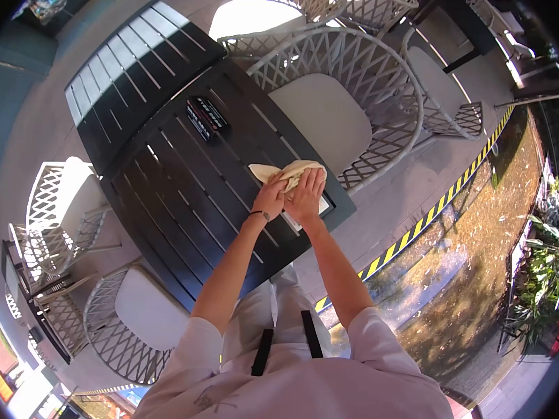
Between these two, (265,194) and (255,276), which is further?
(255,276)

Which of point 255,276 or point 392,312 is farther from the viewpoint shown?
point 392,312

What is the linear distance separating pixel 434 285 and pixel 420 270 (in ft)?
0.881

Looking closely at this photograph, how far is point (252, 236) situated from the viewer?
452 millimetres

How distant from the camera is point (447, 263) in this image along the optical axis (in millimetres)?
1573

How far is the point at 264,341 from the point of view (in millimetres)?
519

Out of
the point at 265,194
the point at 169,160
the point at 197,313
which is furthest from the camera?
the point at 169,160

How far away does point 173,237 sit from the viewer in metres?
0.617

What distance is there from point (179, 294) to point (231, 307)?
0.439 metres

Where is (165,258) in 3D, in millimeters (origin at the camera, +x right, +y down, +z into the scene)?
(-379, 161, 629)

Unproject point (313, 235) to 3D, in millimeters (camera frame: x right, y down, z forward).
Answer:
(77, 59, 484)

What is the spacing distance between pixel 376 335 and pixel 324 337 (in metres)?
0.354

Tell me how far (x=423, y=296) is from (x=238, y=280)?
2010 millimetres

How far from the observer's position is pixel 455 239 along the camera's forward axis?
61.43 inches

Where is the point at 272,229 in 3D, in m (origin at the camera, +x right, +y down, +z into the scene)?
(-0.021, 0.061, 0.649)

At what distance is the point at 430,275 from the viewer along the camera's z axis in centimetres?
156.8

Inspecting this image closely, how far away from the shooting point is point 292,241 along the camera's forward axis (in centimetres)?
66.1

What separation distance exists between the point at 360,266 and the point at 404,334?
1.122m

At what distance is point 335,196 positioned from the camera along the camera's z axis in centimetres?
62.2

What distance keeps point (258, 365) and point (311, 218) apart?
39.4 centimetres

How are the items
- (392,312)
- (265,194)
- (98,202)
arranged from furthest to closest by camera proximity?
(392,312) → (98,202) → (265,194)

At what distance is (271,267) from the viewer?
0.646 meters
